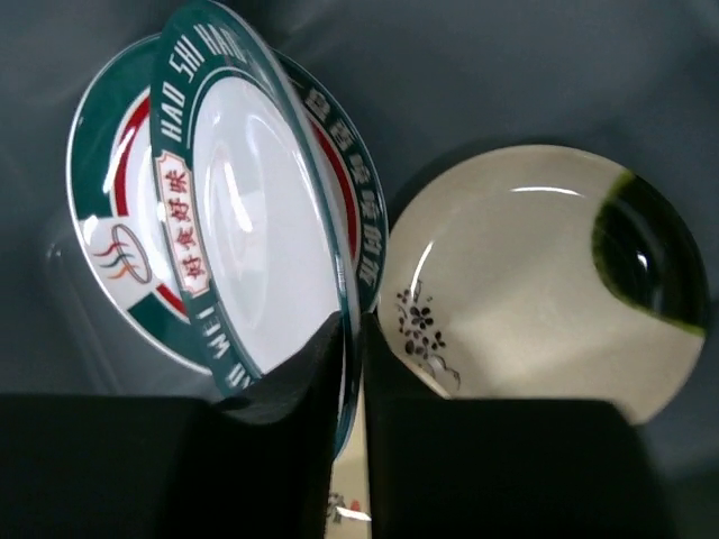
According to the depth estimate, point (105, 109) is 25 centimeters from the camera.
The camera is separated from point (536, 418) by 3 centimeters.
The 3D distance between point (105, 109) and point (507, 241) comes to 24 centimeters.
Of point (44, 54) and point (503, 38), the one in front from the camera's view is point (503, 38).
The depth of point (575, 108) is 21 centimeters.
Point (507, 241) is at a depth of 22 centimeters.
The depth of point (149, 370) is 33 centimeters.
